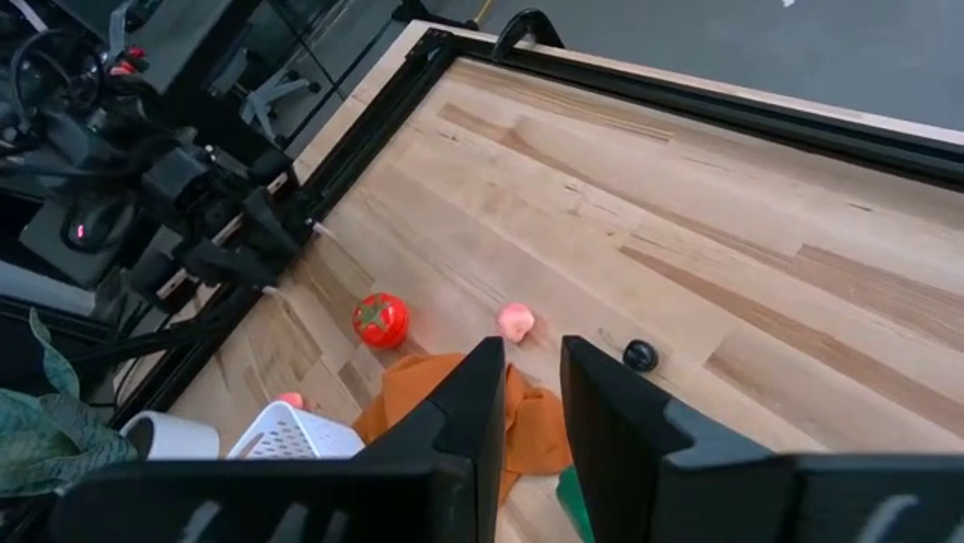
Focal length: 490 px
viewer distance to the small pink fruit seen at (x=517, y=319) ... 16.5 in
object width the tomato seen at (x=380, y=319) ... 2.1 in
